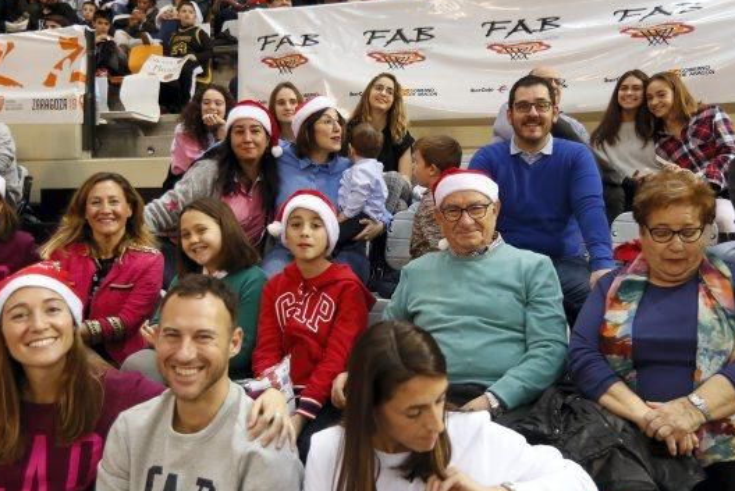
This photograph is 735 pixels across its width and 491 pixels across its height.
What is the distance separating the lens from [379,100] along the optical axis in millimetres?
4486

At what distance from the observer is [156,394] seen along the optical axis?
6.76 feet

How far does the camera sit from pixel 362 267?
3556mm

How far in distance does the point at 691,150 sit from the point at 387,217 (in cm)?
144

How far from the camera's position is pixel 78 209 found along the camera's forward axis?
3237 millimetres

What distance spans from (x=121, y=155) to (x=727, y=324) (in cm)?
585

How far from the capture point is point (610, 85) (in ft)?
17.3

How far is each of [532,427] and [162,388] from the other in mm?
978

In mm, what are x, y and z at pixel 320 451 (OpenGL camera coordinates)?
(-101, -450, -1724)

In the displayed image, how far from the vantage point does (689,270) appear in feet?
6.85

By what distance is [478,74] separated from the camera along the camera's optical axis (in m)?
5.65

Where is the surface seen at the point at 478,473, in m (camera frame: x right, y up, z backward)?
(0.23, -0.48, -1.65)

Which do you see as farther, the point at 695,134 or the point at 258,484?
the point at 695,134

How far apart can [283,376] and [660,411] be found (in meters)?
1.09

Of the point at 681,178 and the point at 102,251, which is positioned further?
the point at 102,251

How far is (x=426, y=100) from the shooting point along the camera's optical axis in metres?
5.82

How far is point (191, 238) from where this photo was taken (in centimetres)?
293

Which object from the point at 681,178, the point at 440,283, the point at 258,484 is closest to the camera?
the point at 258,484

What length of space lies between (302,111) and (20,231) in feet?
4.61

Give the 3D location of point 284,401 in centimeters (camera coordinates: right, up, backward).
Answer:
(-20, -39, -196)

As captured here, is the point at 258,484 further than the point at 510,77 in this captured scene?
No

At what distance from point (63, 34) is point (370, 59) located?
2611 mm

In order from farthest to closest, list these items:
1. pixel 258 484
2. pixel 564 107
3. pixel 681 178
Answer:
pixel 564 107 > pixel 681 178 > pixel 258 484
